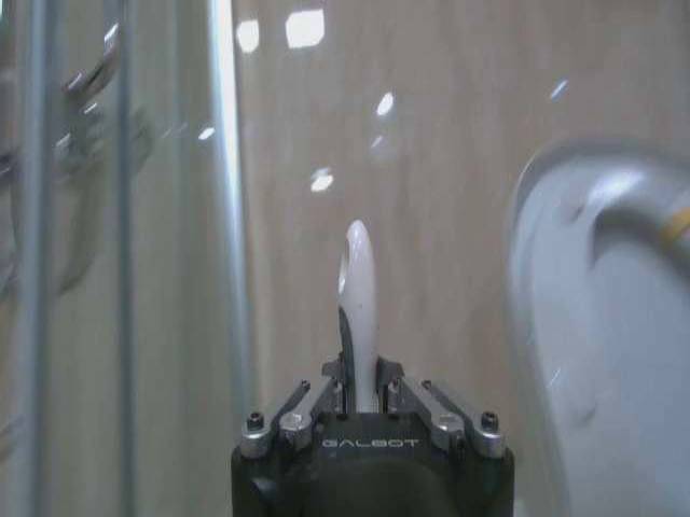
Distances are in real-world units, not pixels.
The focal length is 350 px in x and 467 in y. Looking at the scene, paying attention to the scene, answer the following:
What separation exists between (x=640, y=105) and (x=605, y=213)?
0.47 meters

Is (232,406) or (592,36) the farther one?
(592,36)

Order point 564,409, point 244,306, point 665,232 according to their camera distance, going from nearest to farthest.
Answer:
point 564,409
point 665,232
point 244,306

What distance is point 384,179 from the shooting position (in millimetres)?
684

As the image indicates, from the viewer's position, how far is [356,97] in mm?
726

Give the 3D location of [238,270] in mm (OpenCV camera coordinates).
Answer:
(-192, 8, 629)

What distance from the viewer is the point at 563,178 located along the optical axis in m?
0.50

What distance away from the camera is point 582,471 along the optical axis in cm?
30.9

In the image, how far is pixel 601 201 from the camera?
18.55 inches

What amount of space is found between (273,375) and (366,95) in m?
0.46

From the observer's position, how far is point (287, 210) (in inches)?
25.88

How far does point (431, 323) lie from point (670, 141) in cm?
63.6

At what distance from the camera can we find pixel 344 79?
73.6 centimetres

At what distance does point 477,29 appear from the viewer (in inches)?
30.50

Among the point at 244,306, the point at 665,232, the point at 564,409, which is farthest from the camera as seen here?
the point at 244,306

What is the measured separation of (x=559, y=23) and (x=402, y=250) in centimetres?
57.4

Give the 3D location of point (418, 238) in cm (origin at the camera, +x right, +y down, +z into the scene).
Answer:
(14.1, -3.7, 65.8)

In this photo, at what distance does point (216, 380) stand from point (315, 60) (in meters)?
0.53

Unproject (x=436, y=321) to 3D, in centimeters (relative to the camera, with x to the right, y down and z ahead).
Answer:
(16.5, 7.7, 62.5)

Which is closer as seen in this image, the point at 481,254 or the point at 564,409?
the point at 564,409

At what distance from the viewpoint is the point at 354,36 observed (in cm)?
76.1

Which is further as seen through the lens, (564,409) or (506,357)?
(506,357)

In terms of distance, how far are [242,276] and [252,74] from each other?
1.095 ft
